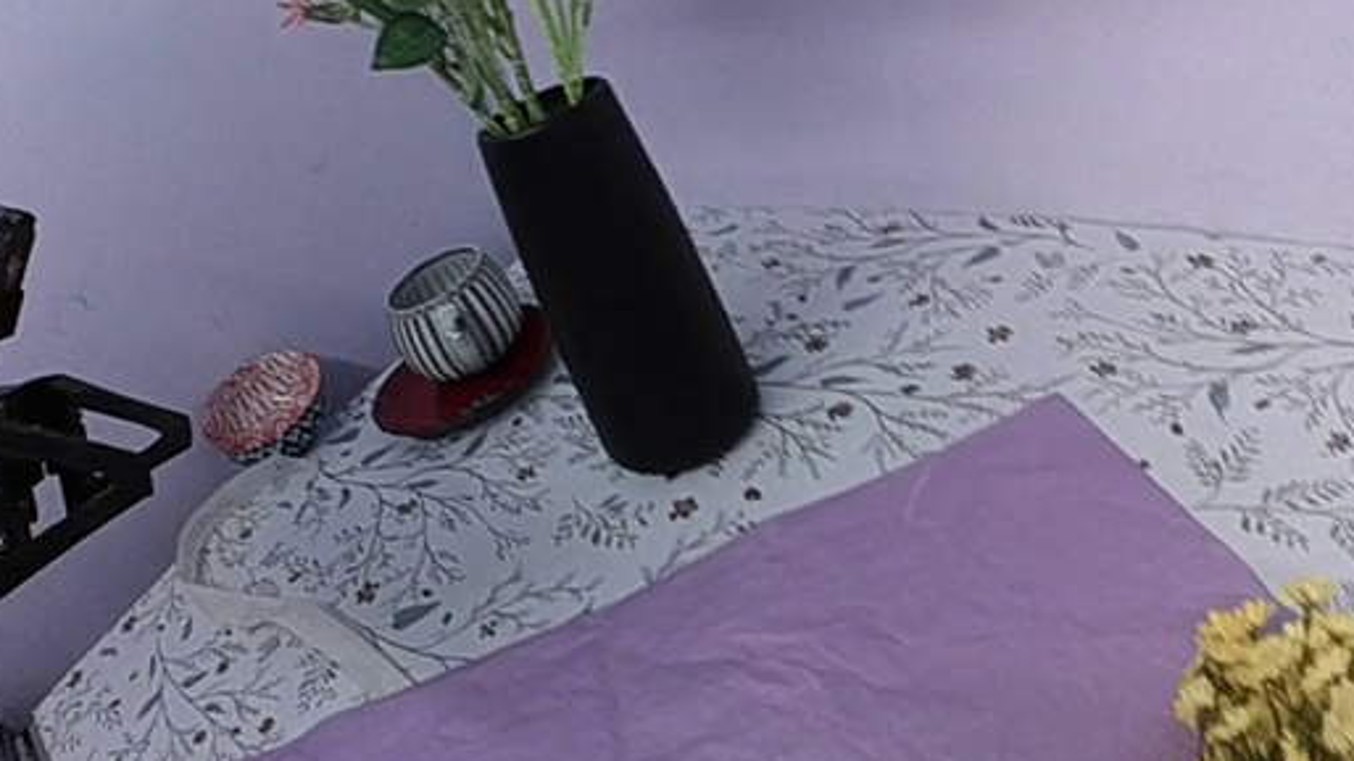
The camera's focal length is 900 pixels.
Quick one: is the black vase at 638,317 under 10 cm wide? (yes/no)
Yes

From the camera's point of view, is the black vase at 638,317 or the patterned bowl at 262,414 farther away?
The patterned bowl

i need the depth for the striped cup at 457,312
59.7 cm

